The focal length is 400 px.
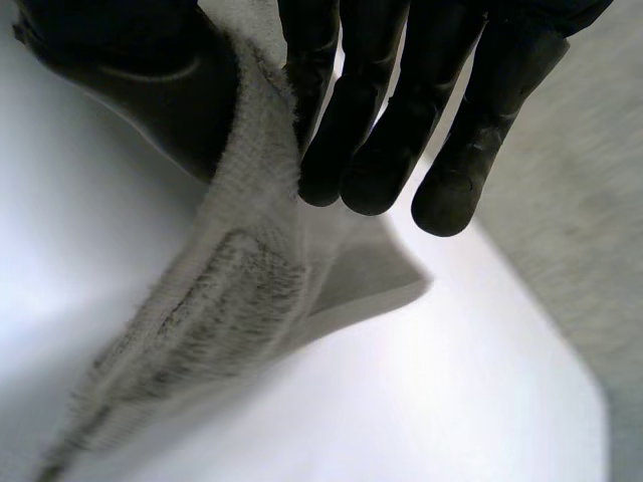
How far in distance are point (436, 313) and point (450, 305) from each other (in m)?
0.037

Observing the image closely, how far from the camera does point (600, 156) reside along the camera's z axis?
1.776ft

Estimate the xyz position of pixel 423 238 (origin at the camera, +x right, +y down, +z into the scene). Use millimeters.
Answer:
(137, 1, 515)

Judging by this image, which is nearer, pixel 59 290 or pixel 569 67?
pixel 59 290

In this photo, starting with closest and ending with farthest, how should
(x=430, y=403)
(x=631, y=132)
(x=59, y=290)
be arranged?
(x=59, y=290), (x=430, y=403), (x=631, y=132)

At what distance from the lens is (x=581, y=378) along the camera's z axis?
585 mm

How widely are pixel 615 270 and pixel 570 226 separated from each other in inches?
3.37

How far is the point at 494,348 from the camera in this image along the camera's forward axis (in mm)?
467

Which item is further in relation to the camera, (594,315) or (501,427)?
(594,315)

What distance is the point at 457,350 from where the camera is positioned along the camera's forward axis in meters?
0.416

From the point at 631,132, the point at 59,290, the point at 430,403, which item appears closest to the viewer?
the point at 59,290

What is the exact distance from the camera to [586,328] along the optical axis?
60.3 cm

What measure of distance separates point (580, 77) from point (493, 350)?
0.388 m

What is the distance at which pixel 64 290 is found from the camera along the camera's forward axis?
21.3cm

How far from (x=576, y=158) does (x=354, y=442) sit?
1.670 feet

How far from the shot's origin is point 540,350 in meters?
0.544

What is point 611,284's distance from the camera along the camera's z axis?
570 mm

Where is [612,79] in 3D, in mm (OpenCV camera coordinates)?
(387, -208, 515)

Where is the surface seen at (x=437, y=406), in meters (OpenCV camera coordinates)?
(0.107, 0.151, 0.352)

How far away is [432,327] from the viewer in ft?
1.347

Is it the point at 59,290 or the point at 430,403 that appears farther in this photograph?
the point at 430,403

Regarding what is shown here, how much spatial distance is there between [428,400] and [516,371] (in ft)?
0.625

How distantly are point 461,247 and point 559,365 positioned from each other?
0.707 feet
